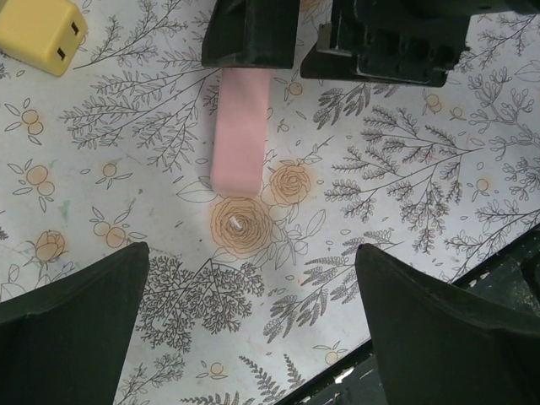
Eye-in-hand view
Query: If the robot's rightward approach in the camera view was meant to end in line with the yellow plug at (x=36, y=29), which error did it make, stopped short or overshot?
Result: overshot
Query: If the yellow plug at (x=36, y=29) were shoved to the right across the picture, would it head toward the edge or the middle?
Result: the middle
